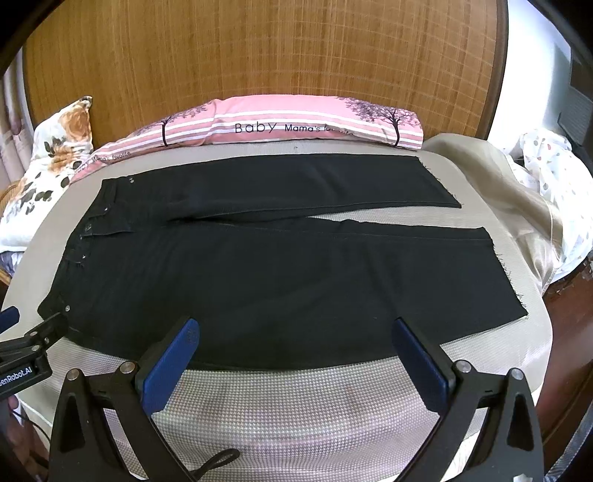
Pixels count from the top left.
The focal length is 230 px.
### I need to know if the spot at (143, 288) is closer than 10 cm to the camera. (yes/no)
No.

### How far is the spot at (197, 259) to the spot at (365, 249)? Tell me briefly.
About 22 cm apart.

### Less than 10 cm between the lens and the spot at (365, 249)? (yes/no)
No.

